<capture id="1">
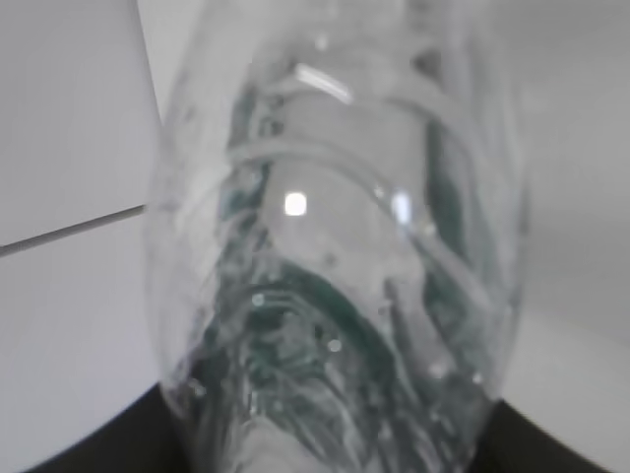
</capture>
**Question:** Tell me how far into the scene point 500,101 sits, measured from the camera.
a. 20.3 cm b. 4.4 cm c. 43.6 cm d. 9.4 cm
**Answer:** a. 20.3 cm

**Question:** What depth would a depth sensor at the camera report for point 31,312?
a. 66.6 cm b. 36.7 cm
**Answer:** b. 36.7 cm

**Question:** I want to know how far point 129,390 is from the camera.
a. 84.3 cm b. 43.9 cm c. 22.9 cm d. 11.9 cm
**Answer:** b. 43.9 cm

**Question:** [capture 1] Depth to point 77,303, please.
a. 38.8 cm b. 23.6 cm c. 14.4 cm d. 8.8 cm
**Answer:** a. 38.8 cm

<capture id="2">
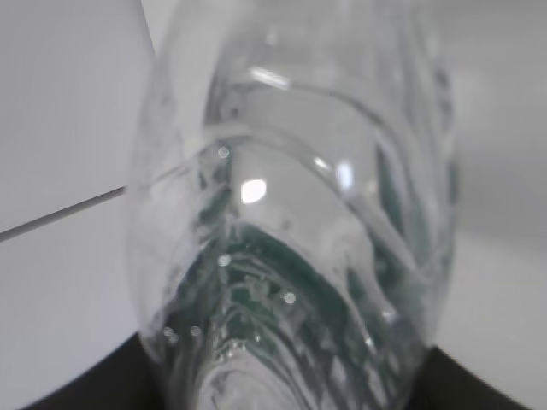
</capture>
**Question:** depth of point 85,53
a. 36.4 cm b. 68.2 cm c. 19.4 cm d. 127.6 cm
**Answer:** a. 36.4 cm

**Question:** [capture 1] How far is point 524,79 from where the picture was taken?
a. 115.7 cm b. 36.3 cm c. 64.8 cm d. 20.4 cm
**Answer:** d. 20.4 cm

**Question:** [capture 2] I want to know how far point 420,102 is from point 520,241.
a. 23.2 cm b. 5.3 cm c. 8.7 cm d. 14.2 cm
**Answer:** c. 8.7 cm

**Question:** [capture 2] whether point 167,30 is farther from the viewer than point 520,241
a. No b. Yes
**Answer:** b. Yes

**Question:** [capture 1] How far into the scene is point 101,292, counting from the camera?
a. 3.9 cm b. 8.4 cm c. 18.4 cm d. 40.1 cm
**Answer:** d. 40.1 cm

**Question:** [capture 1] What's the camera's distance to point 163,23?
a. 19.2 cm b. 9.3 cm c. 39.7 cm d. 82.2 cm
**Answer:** c. 39.7 cm

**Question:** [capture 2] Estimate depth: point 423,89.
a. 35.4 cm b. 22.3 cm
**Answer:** b. 22.3 cm

